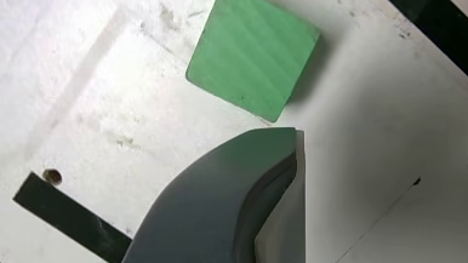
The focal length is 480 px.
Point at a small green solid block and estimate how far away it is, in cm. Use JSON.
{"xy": [255, 46], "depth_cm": 17.7}
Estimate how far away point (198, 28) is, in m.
0.211
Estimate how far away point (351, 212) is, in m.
0.240
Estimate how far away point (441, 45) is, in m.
0.212
